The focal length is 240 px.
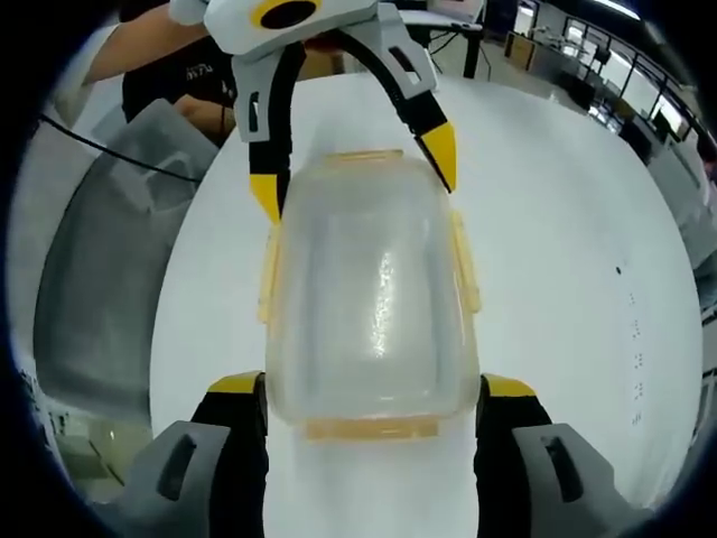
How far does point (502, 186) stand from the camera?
0.238m

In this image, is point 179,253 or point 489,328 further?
point 179,253

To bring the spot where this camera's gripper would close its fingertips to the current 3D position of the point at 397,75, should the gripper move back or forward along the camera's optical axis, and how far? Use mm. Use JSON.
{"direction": "back", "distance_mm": 28}

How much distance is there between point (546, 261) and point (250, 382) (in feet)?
0.884

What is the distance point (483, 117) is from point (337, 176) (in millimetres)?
329

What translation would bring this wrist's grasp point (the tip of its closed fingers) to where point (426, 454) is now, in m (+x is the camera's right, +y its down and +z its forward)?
(0.034, 0.087, 0.015)

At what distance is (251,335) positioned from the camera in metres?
0.188

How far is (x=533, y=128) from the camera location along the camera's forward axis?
30.0 centimetres

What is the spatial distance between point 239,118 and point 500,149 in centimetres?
32.2

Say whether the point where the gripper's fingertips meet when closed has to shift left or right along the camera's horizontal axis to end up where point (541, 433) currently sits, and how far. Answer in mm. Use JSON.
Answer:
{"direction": "right", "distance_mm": 46}

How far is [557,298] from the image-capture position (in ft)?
0.596

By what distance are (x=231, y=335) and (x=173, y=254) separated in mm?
157

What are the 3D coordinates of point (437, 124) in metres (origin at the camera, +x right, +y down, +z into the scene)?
(0.042, -0.090, 0.119)

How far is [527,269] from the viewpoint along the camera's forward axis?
0.196 m

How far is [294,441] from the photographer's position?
0.497ft

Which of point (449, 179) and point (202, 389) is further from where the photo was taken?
point (202, 389)

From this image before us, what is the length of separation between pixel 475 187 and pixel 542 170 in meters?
0.141

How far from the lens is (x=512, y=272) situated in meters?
0.196

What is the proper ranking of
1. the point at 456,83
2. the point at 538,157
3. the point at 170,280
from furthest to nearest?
the point at 456,83 → the point at 538,157 → the point at 170,280

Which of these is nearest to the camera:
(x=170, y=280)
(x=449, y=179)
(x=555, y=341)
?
(x=449, y=179)

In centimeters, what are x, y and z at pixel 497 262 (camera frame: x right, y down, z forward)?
(12.3, -1.0, 20.1)

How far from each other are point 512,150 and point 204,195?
1.479 ft

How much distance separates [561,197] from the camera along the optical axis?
231mm

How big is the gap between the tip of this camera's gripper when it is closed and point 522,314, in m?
0.140

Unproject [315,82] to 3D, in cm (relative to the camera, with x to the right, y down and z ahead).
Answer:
(-11.8, -42.7, 39.4)

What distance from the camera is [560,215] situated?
0.721ft

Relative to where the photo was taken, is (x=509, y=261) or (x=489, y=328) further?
(x=509, y=261)
